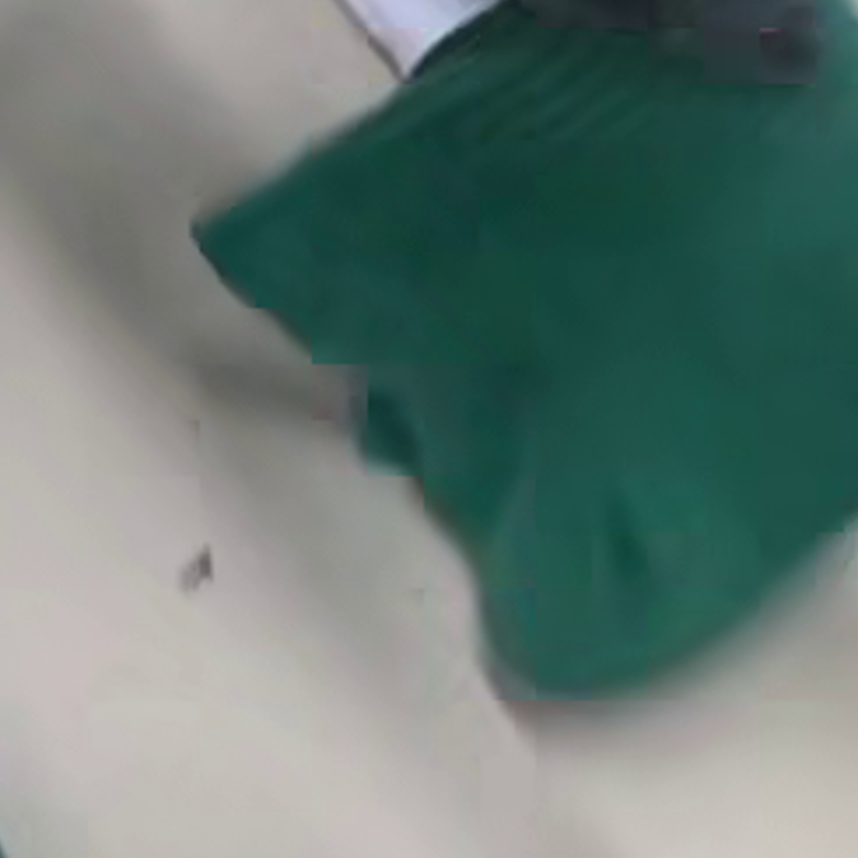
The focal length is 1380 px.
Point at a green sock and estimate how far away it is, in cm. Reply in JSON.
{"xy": [667, 313], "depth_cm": 17.7}
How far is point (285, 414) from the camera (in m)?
0.22
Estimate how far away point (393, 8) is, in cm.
27.3
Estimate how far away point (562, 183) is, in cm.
17.0
